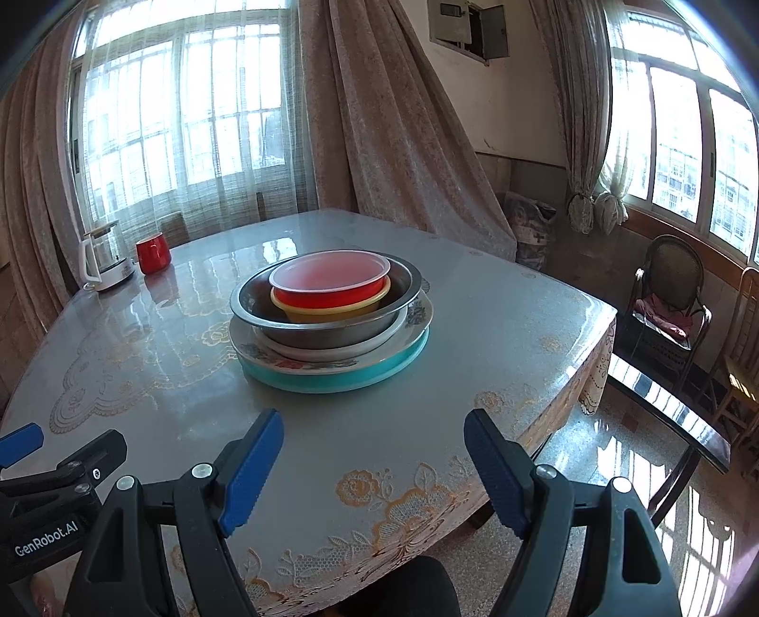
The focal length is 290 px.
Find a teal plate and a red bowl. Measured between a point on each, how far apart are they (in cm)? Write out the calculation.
Teal plate: pixel (338, 382), depth ≈ 22.3 cm
Red bowl: pixel (349, 296), depth ≈ 23.8 cm
Gap across the image ≈ 6.8 cm
Depth gap = 23.8 − 22.3 = 1.5 cm
Distance = √(gap across the image² + depth gap²) = √(6.8² + 1.5²) = 7.0 cm
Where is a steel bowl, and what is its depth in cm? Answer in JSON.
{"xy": [246, 294], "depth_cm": 26.3}
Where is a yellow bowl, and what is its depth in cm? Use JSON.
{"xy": [299, 315], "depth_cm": 24.1}
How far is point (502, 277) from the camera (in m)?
0.441
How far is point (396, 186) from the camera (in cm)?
105.9
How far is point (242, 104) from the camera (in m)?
0.853
